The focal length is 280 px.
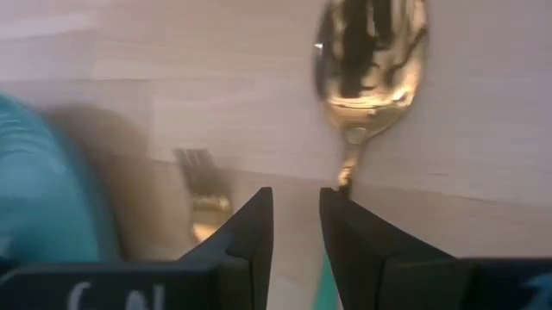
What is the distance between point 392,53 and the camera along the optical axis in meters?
0.108

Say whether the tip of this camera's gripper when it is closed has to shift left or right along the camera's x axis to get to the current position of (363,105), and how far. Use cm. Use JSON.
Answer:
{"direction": "right", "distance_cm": 2.5}

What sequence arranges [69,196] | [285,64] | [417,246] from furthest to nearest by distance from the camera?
[69,196], [285,64], [417,246]

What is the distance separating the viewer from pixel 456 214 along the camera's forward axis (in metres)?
0.108

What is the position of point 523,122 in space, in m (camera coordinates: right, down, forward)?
(0.091, -0.011, 0.101)

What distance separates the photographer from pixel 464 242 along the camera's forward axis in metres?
0.107

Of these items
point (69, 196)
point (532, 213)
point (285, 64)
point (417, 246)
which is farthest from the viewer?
point (69, 196)

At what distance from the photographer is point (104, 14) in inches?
7.38

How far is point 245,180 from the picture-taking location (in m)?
0.143

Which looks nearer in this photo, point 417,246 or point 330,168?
point 417,246

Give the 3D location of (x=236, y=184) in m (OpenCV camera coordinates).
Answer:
(-0.020, 0.016, 0.144)

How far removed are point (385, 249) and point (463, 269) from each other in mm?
23

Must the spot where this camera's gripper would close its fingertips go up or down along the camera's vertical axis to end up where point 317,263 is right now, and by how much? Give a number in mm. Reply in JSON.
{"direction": "down", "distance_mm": 31}

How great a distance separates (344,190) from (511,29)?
8.8 cm

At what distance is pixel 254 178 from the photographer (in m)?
0.141

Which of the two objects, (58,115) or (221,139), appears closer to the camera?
(221,139)

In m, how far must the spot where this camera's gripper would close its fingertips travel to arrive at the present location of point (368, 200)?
0.032

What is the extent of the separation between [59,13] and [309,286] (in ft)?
0.832

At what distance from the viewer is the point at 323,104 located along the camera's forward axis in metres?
0.129

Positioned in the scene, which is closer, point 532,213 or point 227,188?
point 532,213

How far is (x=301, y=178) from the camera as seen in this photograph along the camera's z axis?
0.432ft

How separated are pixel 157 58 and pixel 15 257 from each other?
179 mm

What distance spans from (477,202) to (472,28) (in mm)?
68

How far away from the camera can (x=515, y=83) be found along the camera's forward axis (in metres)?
0.103

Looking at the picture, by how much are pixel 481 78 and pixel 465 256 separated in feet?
0.225

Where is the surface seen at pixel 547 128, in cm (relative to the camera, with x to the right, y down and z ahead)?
(9.7, -0.9, 9.9)

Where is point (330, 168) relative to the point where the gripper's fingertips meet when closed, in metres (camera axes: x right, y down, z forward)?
(0.015, -0.012, 0.018)
